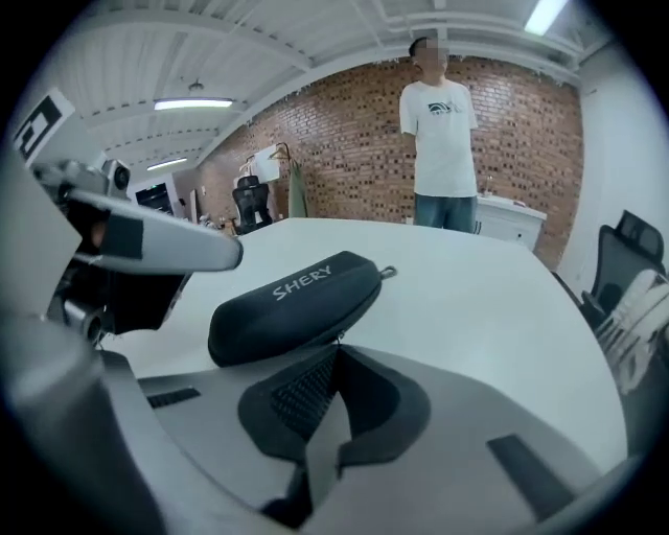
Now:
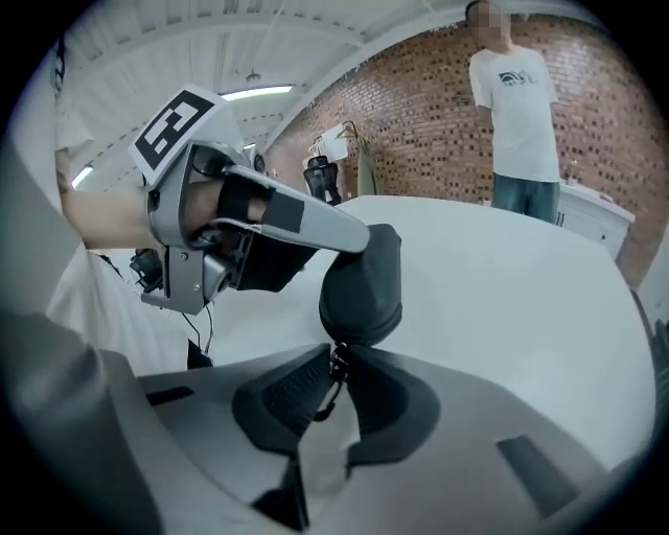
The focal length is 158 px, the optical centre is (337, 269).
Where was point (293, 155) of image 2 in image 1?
[224, 173]
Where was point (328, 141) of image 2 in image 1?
[261, 161]
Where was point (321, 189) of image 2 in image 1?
[251, 210]
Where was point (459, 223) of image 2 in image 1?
[383, 243]
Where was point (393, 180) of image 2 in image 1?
[323, 202]
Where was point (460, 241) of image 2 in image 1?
[384, 263]
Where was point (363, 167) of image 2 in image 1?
[294, 189]
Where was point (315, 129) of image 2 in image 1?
[249, 148]
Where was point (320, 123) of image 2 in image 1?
[255, 143]
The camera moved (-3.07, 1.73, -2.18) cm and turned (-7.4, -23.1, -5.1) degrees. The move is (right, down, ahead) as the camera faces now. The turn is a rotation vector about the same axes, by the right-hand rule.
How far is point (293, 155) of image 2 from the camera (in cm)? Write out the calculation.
Same point in image 1: (224, 173)
Lens distortion: too large to triangulate
Depth by eye ≈ 376.4 cm
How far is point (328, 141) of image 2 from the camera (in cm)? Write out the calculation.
Same point in image 1: (261, 161)
Lens distortion: too large to triangulate
Depth by eye ≈ 200.4 cm
